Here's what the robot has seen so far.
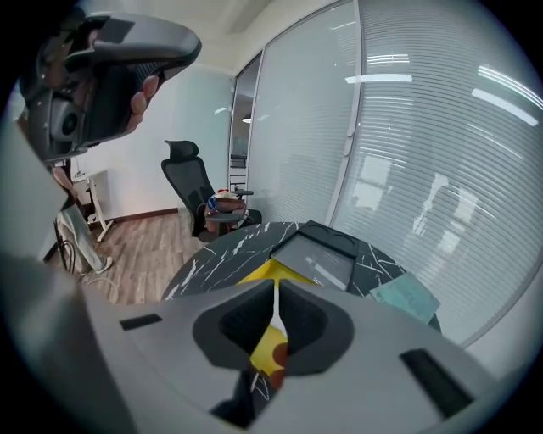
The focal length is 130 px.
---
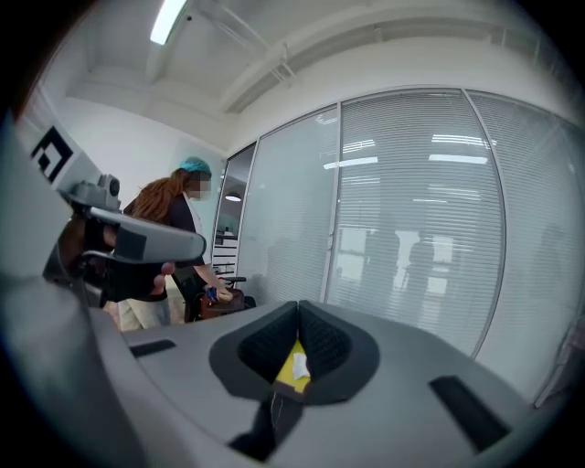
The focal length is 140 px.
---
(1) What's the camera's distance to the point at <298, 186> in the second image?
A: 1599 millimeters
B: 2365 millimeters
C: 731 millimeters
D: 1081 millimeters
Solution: D: 1081 millimeters
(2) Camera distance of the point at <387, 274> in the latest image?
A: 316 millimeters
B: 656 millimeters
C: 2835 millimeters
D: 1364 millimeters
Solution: B: 656 millimeters
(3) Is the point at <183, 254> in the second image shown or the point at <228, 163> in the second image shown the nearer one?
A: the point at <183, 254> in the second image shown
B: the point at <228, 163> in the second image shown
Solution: A: the point at <183, 254> in the second image shown
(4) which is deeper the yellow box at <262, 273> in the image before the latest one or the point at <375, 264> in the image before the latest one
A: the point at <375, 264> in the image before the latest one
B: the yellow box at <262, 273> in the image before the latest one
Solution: A: the point at <375, 264> in the image before the latest one
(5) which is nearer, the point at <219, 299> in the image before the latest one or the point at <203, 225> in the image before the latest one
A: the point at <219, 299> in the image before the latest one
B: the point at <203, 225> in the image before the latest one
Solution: A: the point at <219, 299> in the image before the latest one
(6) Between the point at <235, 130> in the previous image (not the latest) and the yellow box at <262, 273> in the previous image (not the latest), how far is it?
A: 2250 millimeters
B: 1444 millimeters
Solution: A: 2250 millimeters
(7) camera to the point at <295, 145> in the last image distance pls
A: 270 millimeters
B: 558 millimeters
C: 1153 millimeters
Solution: C: 1153 millimeters
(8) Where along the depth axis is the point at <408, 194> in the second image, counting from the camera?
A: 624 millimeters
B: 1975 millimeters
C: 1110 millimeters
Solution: A: 624 millimeters
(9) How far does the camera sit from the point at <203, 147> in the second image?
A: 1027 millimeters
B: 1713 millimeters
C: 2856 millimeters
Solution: B: 1713 millimeters
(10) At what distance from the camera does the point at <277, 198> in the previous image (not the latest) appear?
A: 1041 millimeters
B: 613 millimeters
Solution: A: 1041 millimeters
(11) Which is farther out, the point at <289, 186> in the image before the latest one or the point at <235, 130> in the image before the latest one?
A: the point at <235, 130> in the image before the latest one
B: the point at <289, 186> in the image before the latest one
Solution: A: the point at <235, 130> in the image before the latest one
